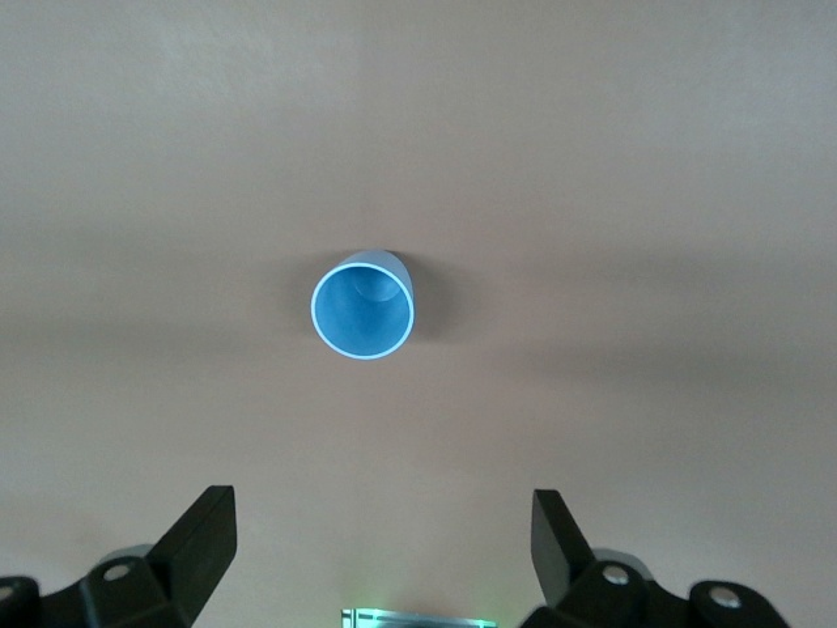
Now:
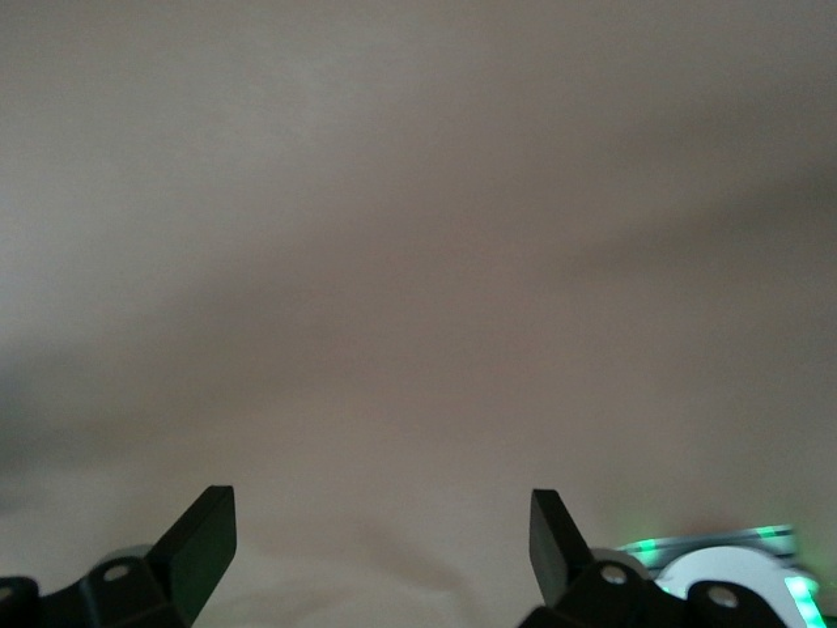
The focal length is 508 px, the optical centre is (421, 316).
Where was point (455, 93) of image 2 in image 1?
[312, 126]
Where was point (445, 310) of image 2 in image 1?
[241, 328]
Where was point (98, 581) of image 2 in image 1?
on the gripper
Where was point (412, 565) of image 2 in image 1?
hidden
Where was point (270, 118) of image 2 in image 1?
[115, 68]
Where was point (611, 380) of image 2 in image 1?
[380, 446]
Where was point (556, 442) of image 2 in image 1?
[313, 492]
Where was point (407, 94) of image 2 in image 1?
[265, 107]
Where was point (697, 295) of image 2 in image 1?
[475, 391]
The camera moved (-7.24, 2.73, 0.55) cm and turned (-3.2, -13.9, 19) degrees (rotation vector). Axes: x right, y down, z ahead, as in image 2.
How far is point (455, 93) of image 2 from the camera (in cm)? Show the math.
Same point in image 1: (312, 126)
Lens distortion: small
Without the rotation = (312, 126) rotated by (3.2, 13.9, -19) degrees = (374, 126)
Parallax in x = 374 - 455 = -81 px
Pixels from centre = 374 - 421 = -47 px
Depth = (focal length * move right - pixels from centre * move ahead) / parallax = (508 * (-7.24) - (-47) * 0.55) / (-81) = (-3677.92 - (-25.85)) / (-81) = -3652.07 / (-81) = 45.1 cm
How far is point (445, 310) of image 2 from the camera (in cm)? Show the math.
Same point in image 1: (241, 328)
Lens distortion: small
Without the rotation = (241, 328) rotated by (3.2, 13.9, -19) degrees = (377, 335)
Parallax in x = 377 - 445 = -68 px
Pixels from centre = 377 - 421 = -44 px
Depth = (focal length * move right - pixels from centre * move ahead) / parallax = (508 * (-7.24) - (-44) * 0.55) / (-68) = (-3677.92 - (-24.2)) / (-68) = -3653.72 / (-68) = 53.7 cm
